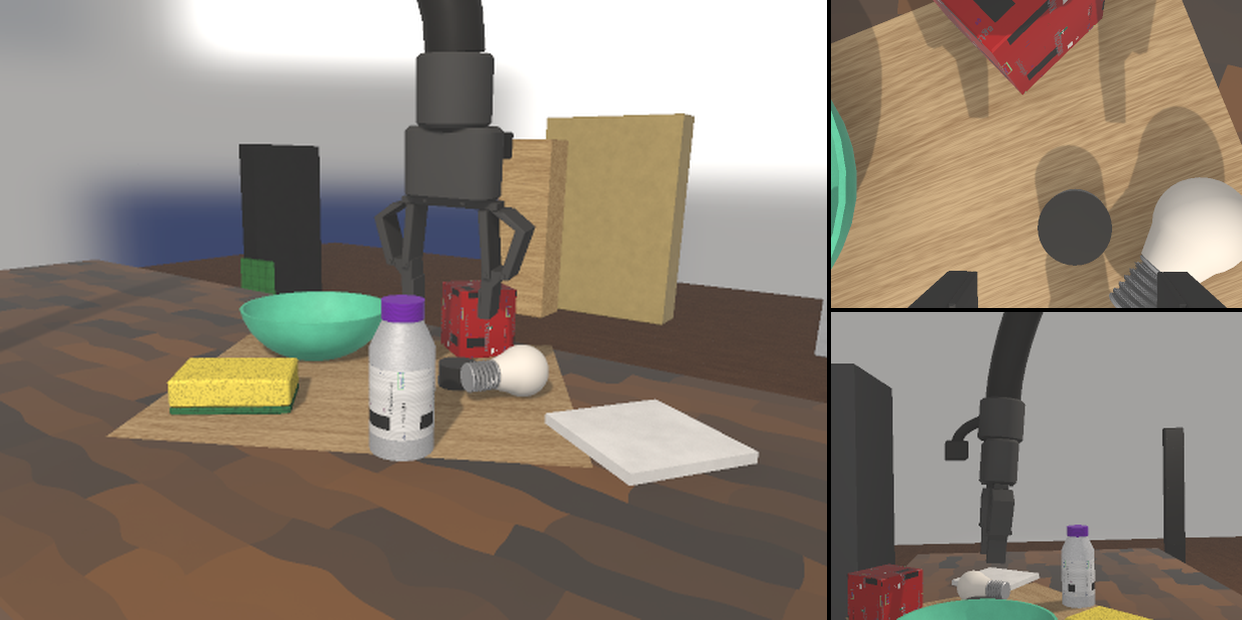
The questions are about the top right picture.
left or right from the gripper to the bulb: right
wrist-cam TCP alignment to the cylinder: right 0.4 centimeters, up 1.3 centimeters
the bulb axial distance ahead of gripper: 3.3 centimeters
